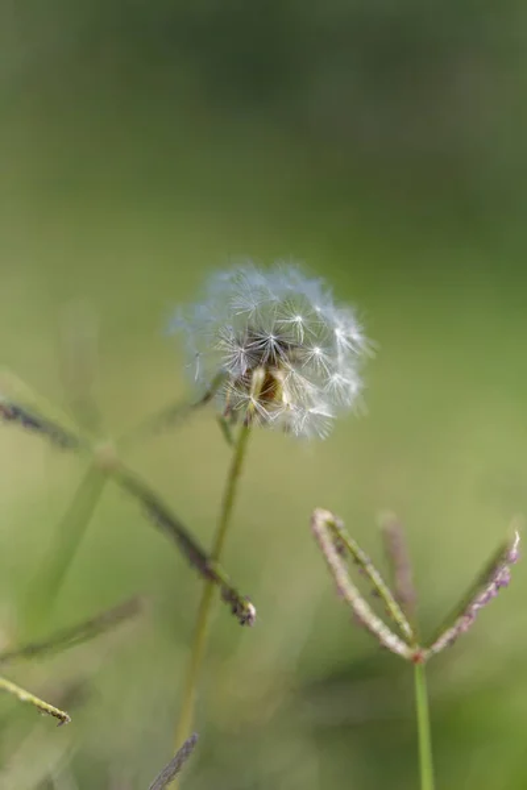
Does the white dandelion puff measure less than 2 centimeters from side to side? Reply YES or NO.
Answer:
NO
Let me check the distance from the dandelion stem at column 210, row 589 to the white dandelion puff at column 274, row 348. [centimetres]
Answer:
approx. 4.5 centimeters
Planning a pinch grasp on the dried grass spike at column 349, row 589: how wide is it? [centimetres]
Answer:
approx. 0.3 centimeters
